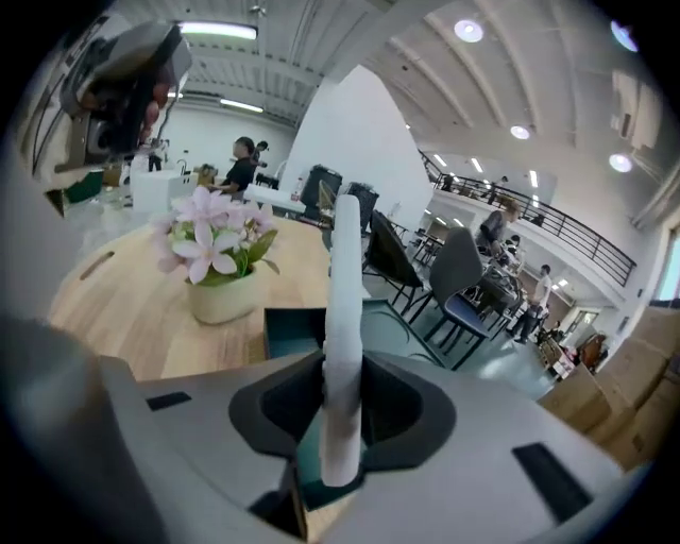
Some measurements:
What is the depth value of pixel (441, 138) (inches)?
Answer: Roughly 191 inches from the viewpoint.
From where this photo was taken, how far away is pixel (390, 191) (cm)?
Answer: 358 centimetres or so.
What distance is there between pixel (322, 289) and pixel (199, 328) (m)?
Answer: The distance is about 0.30 metres.
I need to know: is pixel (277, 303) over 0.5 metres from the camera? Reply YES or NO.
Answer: NO
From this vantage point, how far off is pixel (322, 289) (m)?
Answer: 0.44 metres, roughly.
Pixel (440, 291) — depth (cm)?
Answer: It's roughly 81 centimetres from the lens.
